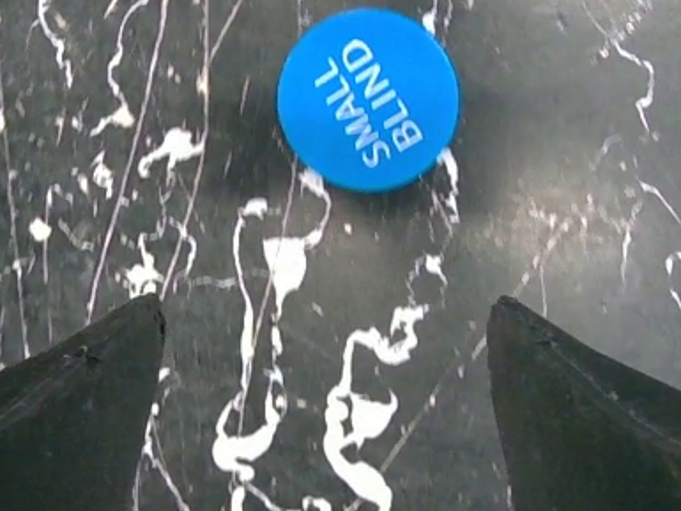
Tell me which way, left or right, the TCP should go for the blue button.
right
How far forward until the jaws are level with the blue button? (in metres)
0.07 m
